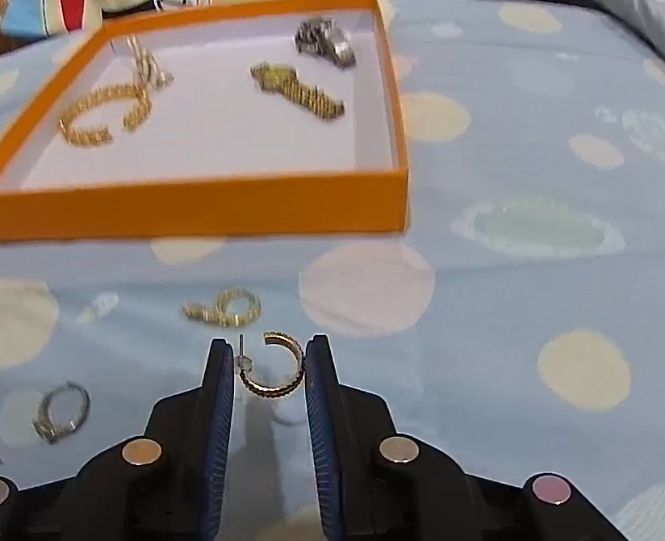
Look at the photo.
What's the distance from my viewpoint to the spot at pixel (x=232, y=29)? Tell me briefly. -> The estimated depth of the spot at pixel (x=232, y=29) from the camera is 12.9 in.
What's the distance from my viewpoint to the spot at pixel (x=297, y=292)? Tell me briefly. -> The estimated depth of the spot at pixel (x=297, y=292) from the camera is 7.2 in.
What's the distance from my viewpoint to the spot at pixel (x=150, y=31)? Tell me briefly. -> The estimated depth of the spot at pixel (x=150, y=31) from the camera is 12.9 in.
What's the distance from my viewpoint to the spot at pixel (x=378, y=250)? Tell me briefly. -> The estimated depth of the spot at pixel (x=378, y=250) from the camera is 7.6 in.
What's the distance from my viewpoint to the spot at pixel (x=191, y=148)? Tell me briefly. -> The estimated depth of the spot at pixel (x=191, y=148) from the camera is 9.8 in.
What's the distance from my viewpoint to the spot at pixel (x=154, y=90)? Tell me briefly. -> The estimated depth of the spot at pixel (x=154, y=90) from the camera is 11.6 in.
